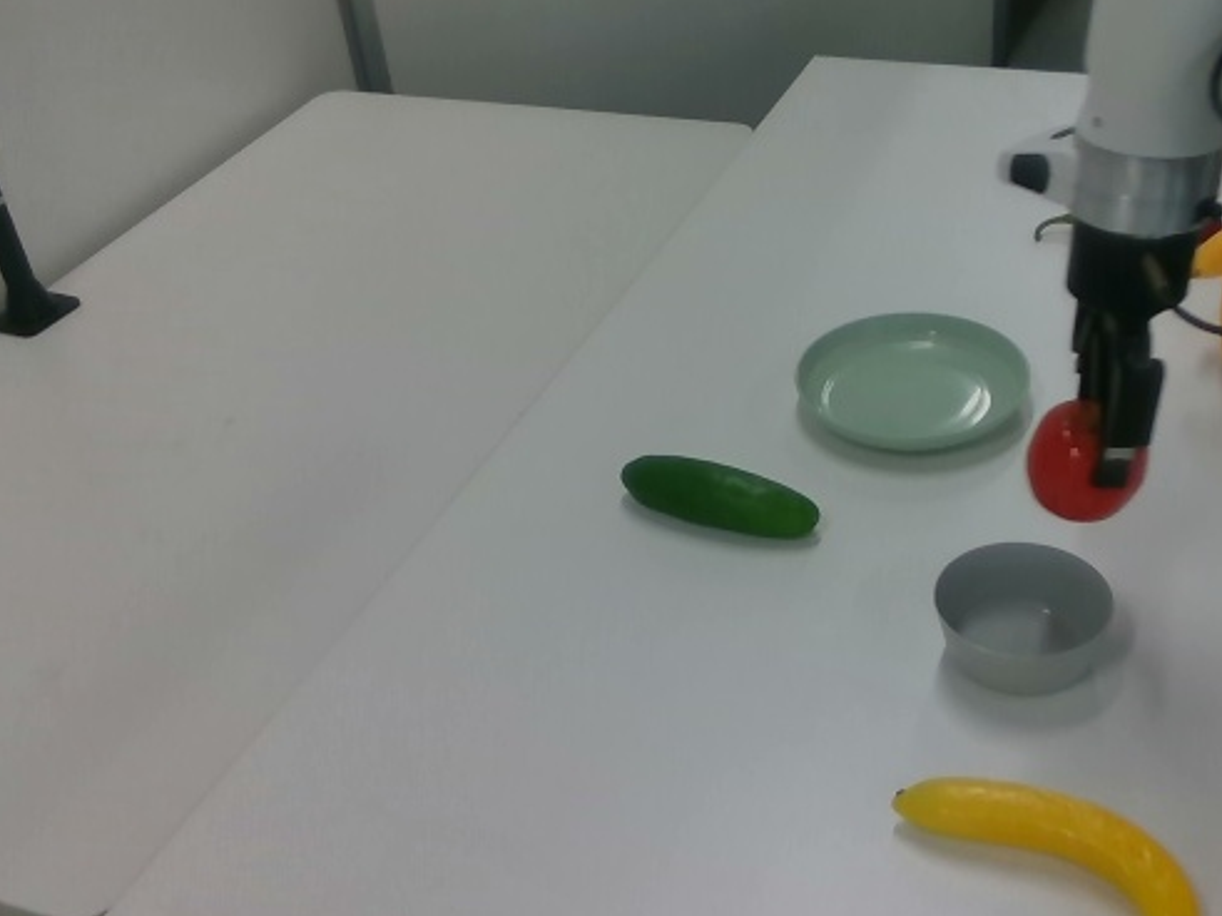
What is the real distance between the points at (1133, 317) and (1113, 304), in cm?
1.4
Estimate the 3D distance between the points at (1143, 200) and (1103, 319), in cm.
10.5
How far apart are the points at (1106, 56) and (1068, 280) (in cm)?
14.6
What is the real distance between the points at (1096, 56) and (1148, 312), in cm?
15.7
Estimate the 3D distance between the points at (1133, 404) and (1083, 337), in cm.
8.6
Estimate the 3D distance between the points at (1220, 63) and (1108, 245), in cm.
12.0
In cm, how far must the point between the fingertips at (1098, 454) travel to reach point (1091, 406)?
3.8
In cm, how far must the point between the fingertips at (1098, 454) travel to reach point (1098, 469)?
4.4
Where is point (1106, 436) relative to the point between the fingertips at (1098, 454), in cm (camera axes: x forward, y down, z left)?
-7.8, -1.0, 1.4
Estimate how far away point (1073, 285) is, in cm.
92.4
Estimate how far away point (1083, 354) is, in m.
0.992
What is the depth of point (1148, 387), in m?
0.900
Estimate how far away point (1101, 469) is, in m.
0.963
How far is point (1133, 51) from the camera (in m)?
0.822
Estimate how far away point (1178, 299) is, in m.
0.912
